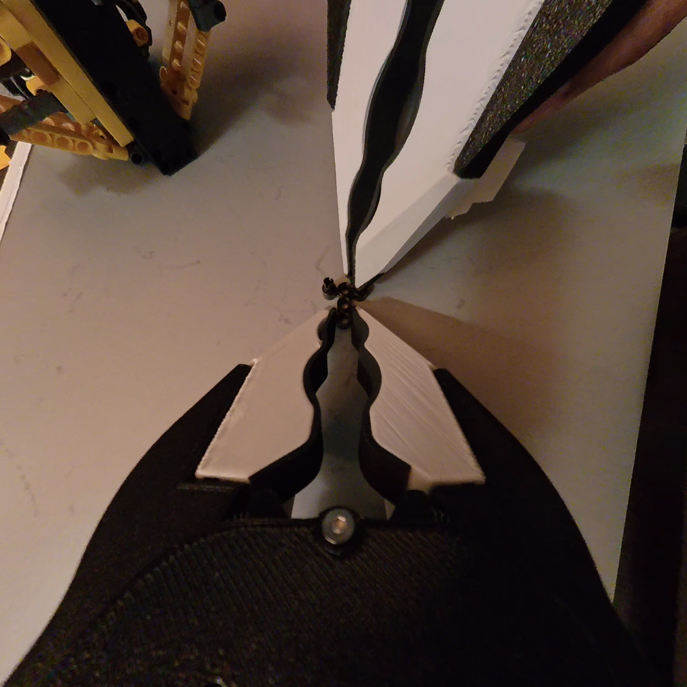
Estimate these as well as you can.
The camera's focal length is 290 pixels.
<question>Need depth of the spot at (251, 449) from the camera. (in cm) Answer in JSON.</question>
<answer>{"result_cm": 7.0}</answer>
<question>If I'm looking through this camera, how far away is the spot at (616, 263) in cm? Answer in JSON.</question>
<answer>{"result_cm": 16.3}</answer>
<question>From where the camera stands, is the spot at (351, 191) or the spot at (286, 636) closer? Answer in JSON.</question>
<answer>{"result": "spot at (286, 636)"}</answer>
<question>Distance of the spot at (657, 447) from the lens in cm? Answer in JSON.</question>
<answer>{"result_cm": 13.6}</answer>
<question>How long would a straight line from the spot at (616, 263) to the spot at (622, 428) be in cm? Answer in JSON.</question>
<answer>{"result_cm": 9.1}</answer>
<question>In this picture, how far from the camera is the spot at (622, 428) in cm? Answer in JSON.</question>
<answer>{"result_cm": 14.3}</answer>
